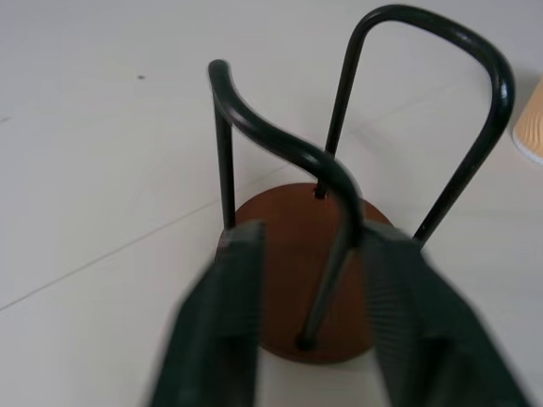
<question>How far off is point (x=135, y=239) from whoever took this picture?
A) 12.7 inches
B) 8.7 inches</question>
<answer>B</answer>
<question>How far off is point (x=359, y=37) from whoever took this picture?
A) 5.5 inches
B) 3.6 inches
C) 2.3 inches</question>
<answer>A</answer>
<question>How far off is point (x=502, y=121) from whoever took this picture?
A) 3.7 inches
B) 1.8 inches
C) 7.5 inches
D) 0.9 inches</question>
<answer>A</answer>
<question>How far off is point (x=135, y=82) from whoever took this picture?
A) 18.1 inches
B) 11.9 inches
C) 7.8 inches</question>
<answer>B</answer>
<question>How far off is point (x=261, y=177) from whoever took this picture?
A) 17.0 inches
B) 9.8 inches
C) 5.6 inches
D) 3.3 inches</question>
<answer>B</answer>
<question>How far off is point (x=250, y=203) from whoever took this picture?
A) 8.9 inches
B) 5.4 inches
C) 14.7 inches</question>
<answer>A</answer>
